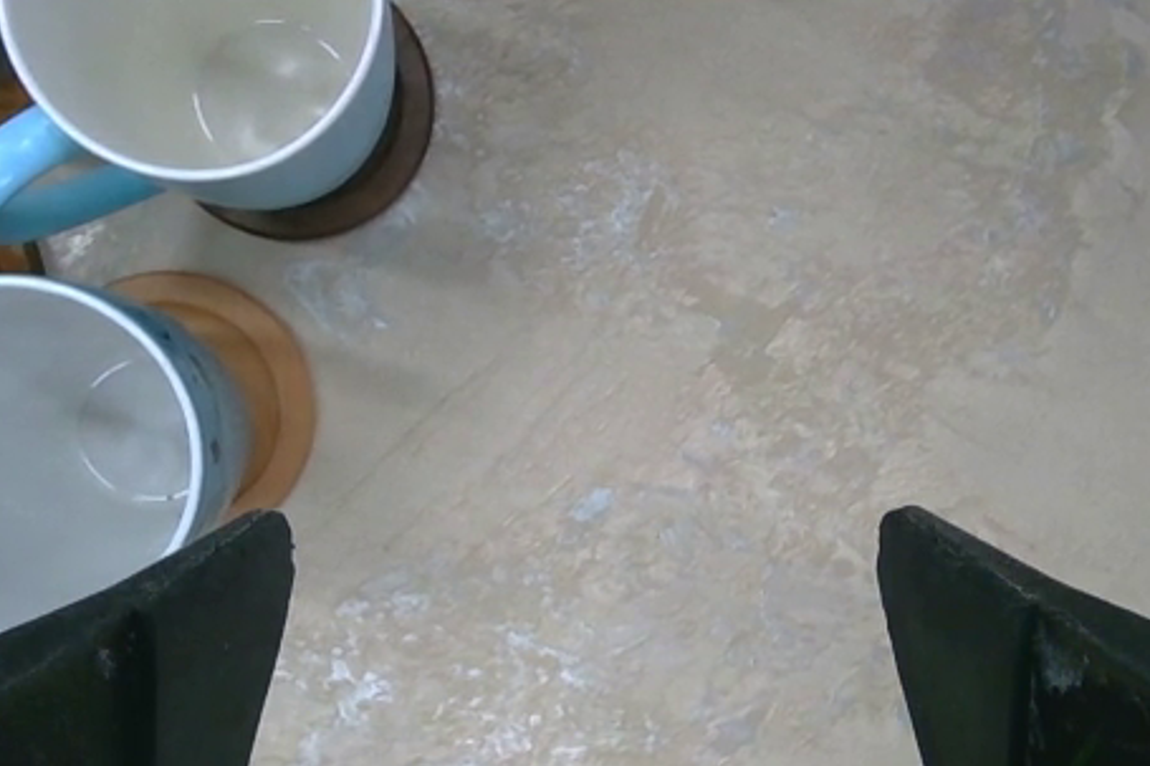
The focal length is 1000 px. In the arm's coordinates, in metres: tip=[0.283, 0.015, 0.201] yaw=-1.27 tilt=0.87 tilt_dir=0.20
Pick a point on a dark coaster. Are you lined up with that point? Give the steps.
Dark coaster: pixel (385, 178)
Going straight down, the gripper lands at: (525, 452)
Offset right in the image: about -0.045 m
Offset up in the image: about 0.090 m
Image right, in the arm's axes = (cos(yaw), sin(yaw)) = (cos(-1.27), sin(-1.27)) = (0.296, -0.955)
Image up, in the arm's axes = (-sin(yaw), cos(yaw)) = (0.955, 0.296)
Move = offset right * image right + offset up * image up = -0.045 * (0.296, -0.955) + 0.090 * (0.955, 0.296) = (0.073, 0.070) m
Goal = tip + move = (0.283, 0.015) + (0.073, 0.070) = (0.356, 0.085) m
Distance to move = sqrt(0.073^2 + 0.070^2) = 0.101 m
Lined up (within 0.02 m)? 0.101 >= 0.02, so no
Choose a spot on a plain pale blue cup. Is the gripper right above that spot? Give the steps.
Plain pale blue cup: pixel (31, 433)
Going straight down, the gripper lands at: (525, 452)
Offset right in the image: about -0.145 m
Offset up in the image: about 0.009 m
Image right, in the arm's axes = (cos(yaw), sin(yaw)) = (cos(-1.27), sin(-1.27)) = (0.296, -0.955)
Image up, in the arm's axes = (-sin(yaw), cos(yaw)) = (0.955, 0.296)
Move = offset right * image right + offset up * image up = -0.145 * (0.296, -0.955) + 0.009 * (0.955, 0.296) = (-0.034, 0.141) m
Goal = tip + move = (0.283, 0.015) + (-0.034, 0.141) = (0.249, 0.156) m
Distance to move = sqrt((-0.034)^2 + 0.141^2) = 0.145 m
Lined up (within 0.02 m)? 0.145 >= 0.02, so no
